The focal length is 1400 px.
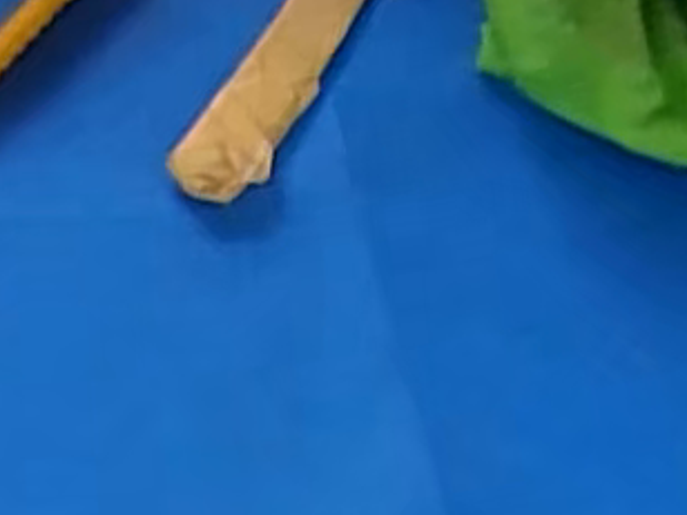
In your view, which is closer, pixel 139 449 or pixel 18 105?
pixel 139 449

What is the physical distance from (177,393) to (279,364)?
2.8cm

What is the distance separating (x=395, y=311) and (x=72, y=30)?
0.415ft

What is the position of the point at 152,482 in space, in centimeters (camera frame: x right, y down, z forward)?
(-4.9, 5.8, 35.4)

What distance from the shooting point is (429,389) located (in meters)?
0.370

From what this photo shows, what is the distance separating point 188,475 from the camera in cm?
35.5

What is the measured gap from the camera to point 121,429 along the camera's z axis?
35.8cm

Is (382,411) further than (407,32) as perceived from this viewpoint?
No

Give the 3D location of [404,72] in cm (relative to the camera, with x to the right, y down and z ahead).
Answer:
(1.8, -5.4, 41.2)

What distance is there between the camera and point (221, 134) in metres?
0.391

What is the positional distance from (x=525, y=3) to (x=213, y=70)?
91 millimetres

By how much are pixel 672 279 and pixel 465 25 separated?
3.72 inches

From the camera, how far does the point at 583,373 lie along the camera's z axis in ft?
1.237

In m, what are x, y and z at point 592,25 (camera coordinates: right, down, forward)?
(0.065, -0.062, 0.380)

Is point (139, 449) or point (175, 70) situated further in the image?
point (175, 70)

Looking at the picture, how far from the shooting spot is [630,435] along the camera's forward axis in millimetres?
370

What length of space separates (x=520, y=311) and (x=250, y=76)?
0.101 meters

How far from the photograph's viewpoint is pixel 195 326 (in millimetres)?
373

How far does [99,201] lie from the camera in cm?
38.2

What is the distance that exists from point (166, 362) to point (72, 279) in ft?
0.115

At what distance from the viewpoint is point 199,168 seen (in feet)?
1.260
